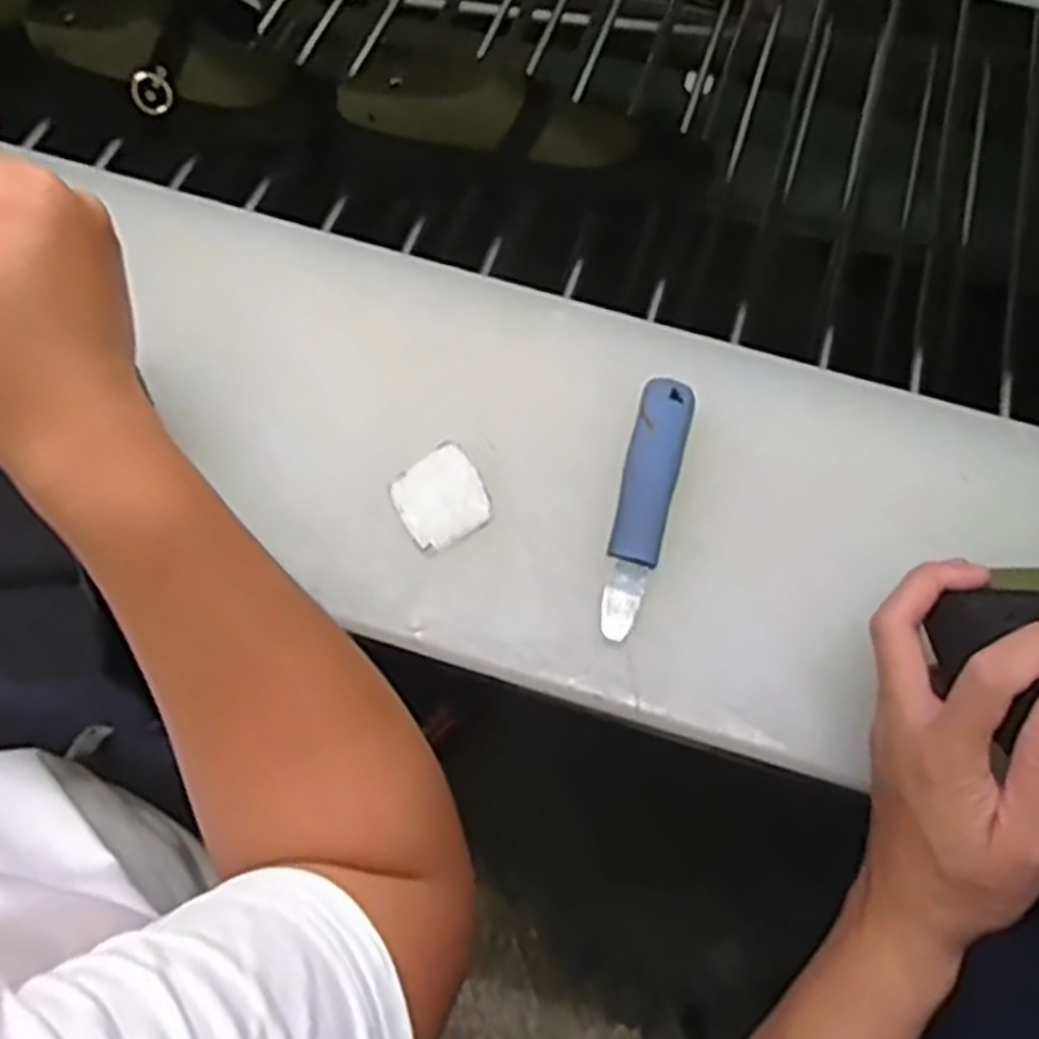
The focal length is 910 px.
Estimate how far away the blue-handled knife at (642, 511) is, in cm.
51.8
